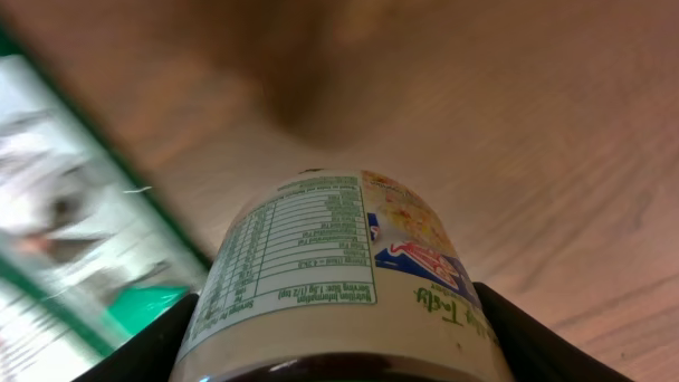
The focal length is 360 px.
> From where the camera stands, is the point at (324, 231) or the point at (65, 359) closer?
point at (324, 231)
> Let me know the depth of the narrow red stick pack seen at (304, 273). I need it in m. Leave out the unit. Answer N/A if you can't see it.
N/A
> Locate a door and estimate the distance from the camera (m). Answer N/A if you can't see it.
N/A
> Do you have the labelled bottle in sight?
Yes
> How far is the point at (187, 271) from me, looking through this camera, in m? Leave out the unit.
0.18
